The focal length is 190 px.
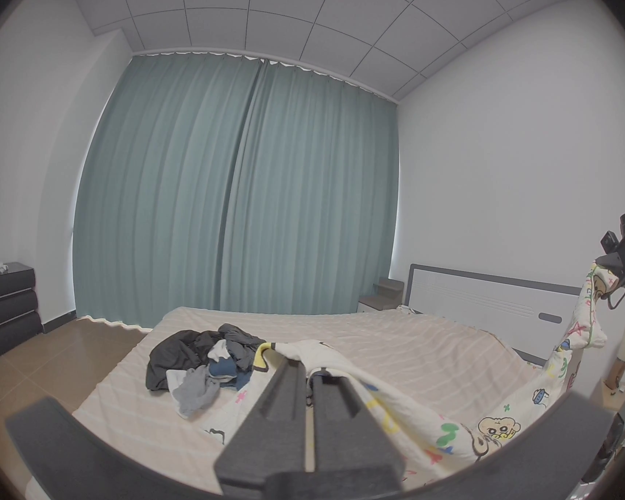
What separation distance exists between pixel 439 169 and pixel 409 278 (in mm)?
1080

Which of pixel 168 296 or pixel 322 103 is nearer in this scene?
pixel 168 296

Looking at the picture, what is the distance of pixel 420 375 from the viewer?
0.68 m

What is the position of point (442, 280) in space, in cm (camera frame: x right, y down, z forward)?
(108.2, 25.2, 138.1)

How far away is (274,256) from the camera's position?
1585 millimetres

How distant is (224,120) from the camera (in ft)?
4.53

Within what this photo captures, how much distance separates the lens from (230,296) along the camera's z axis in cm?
148.4

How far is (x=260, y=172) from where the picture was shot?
59.77 inches

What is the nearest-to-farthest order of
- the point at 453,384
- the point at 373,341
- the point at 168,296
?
the point at 453,384 → the point at 373,341 → the point at 168,296

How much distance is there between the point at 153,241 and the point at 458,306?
2.49 m

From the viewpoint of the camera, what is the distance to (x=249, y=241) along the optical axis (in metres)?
1.51

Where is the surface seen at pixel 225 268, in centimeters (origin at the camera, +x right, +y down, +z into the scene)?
(-70.3, 15.1, 144.1)

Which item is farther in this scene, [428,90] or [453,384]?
[428,90]

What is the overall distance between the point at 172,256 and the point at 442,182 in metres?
2.42

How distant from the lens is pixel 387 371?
2.386 ft

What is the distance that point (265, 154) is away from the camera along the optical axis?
152.3 cm

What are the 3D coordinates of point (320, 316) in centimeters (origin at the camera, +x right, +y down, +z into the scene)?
(6.2, 50.5, 138.9)

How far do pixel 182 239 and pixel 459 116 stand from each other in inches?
103.18

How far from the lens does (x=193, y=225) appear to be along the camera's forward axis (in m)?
1.36

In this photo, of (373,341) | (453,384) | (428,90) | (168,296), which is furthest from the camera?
(428,90)

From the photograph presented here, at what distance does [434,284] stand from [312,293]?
1.08m

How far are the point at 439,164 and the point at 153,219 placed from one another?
2.58m

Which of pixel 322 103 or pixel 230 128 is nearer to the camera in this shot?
pixel 230 128
